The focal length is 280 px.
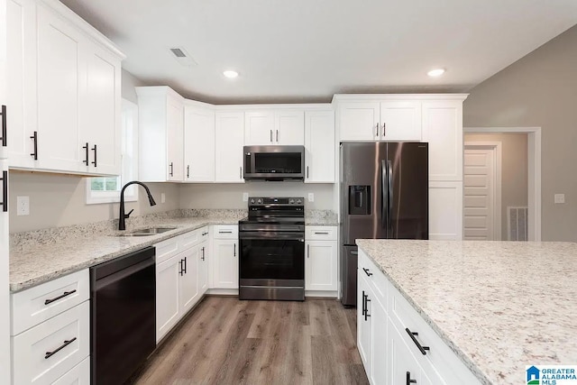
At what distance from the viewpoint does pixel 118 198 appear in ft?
8.84

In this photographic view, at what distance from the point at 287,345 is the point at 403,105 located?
275cm

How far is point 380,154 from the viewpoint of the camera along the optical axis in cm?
305

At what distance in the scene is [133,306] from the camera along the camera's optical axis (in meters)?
1.83

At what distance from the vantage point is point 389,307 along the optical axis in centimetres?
131

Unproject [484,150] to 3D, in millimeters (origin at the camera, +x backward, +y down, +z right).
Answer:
(-5070, -758, 3506)

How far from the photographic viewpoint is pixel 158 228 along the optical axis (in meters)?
2.87

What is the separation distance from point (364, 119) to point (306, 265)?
1.82 meters

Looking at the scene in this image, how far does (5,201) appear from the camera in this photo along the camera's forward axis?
3.56 feet

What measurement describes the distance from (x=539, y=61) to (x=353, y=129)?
292cm

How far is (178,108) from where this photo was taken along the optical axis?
3273mm

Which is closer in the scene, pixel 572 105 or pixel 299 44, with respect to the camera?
pixel 299 44

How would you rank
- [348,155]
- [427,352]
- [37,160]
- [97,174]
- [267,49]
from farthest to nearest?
[348,155] → [267,49] → [97,174] → [37,160] → [427,352]

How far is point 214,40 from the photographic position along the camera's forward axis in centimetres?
223

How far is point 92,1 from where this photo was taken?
177 cm

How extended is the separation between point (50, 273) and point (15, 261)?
39 cm

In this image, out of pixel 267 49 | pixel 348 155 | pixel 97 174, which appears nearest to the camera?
pixel 97 174

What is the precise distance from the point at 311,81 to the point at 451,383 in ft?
9.60

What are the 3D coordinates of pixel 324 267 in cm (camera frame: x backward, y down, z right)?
(-334, 88, 42)

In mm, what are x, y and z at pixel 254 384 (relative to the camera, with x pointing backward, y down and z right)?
(-1884, 1276, -225)

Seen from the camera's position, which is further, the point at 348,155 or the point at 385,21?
the point at 348,155

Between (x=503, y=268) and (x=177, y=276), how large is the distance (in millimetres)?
2366
